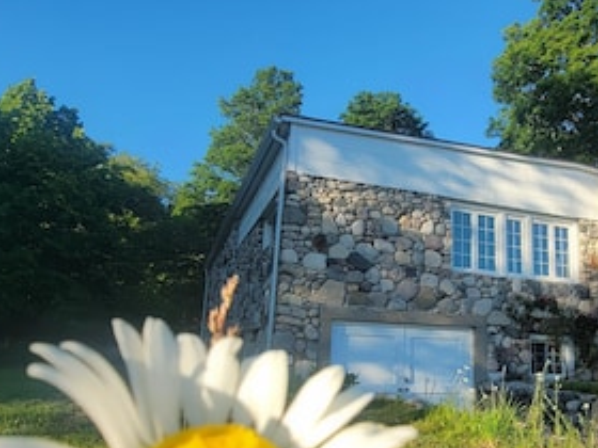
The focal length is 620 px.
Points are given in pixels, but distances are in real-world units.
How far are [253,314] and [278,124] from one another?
3614 mm

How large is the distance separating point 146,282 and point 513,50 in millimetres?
15067

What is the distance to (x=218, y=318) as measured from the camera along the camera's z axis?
85 centimetres

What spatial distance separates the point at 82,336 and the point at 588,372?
46.4ft

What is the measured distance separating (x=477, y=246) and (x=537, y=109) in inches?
395

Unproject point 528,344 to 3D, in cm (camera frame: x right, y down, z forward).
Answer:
(433, 227, 1101)

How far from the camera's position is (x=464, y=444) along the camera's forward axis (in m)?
5.25

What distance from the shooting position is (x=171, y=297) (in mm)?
24018

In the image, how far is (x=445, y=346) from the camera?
10.6 meters

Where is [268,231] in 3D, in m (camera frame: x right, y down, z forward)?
(-0.49, 0.18, 11.76)

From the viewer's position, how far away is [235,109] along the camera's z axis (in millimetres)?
33027

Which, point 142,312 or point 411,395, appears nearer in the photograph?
point 411,395

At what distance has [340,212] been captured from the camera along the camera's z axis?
10.8 metres

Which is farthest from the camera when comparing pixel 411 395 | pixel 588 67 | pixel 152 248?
pixel 152 248

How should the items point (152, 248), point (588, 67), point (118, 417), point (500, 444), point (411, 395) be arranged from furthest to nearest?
point (152, 248) → point (588, 67) → point (411, 395) → point (500, 444) → point (118, 417)

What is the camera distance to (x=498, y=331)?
430 inches

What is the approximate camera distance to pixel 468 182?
11.7 meters

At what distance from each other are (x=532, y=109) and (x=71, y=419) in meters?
17.5

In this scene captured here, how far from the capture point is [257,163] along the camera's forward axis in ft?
41.6

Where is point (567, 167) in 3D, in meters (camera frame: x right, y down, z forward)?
(5.67, -1.20, 12.52)

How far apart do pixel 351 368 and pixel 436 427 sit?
4119mm

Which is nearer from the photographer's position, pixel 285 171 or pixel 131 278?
pixel 285 171

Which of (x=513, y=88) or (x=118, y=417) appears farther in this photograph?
(x=513, y=88)
